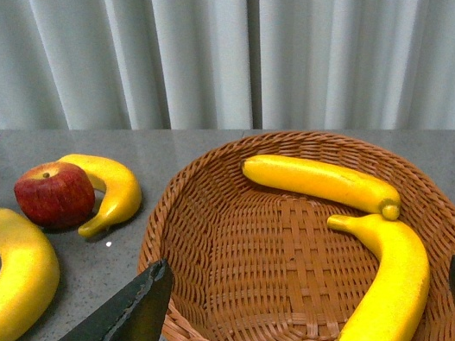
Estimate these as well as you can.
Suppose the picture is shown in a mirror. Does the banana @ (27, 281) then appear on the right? yes
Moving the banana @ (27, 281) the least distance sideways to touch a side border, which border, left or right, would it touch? left
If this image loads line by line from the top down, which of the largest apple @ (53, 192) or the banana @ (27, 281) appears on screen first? the largest apple
